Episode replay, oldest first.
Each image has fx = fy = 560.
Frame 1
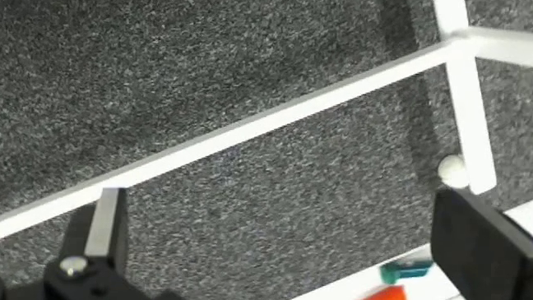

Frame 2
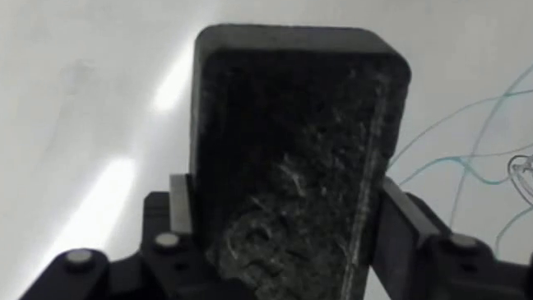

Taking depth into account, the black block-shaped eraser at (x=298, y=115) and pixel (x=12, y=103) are 26 cm apart.
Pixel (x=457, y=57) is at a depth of 31 cm.
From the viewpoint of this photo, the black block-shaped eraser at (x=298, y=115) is 14 cm away.
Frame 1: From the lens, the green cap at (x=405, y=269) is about 50 cm away.
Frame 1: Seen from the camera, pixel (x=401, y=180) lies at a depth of 144 cm.
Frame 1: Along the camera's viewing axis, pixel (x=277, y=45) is 123 cm out.
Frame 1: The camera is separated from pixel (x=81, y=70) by 111 cm.
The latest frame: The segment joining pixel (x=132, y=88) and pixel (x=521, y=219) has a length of 24 cm.
